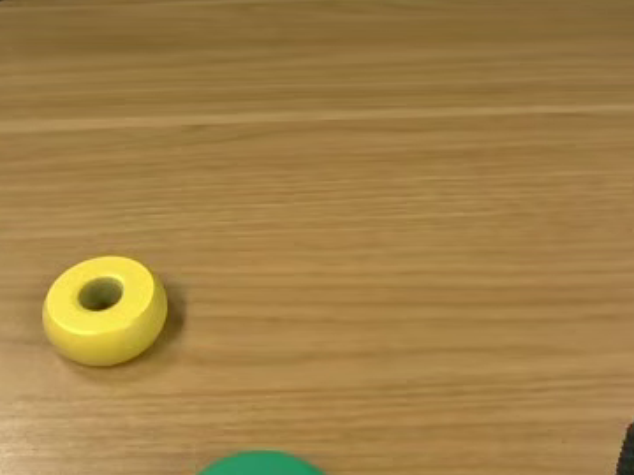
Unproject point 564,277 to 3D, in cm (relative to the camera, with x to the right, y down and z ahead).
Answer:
(11.1, 1.8, 31.4)

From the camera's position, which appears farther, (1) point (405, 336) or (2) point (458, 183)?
(2) point (458, 183)

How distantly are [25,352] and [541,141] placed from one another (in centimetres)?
29.2

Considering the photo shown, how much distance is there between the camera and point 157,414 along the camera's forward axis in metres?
0.255

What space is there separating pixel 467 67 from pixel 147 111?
213mm

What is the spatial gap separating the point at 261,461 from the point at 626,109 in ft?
1.065

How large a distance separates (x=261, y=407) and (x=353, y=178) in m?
0.147

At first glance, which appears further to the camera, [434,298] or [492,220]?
[492,220]

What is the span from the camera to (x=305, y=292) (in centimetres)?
30.3

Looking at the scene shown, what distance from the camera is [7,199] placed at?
34.7cm

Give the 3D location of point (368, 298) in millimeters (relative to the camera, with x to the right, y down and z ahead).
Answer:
(22, 26, 302)

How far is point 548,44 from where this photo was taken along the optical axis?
48.4 cm

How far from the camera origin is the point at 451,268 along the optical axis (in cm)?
31.6

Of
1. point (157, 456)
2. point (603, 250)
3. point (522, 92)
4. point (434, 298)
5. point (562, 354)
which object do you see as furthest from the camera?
point (522, 92)

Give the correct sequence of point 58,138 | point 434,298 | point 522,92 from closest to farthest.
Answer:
point 434,298, point 58,138, point 522,92

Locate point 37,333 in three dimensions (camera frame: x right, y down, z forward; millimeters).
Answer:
(-117, 40, 282)

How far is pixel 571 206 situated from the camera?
351 mm

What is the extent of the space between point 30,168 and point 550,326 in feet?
0.904

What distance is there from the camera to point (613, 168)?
37.5 centimetres

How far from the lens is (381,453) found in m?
0.246

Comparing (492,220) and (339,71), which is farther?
(339,71)

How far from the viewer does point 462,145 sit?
0.389 meters

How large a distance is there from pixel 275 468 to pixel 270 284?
0.336ft
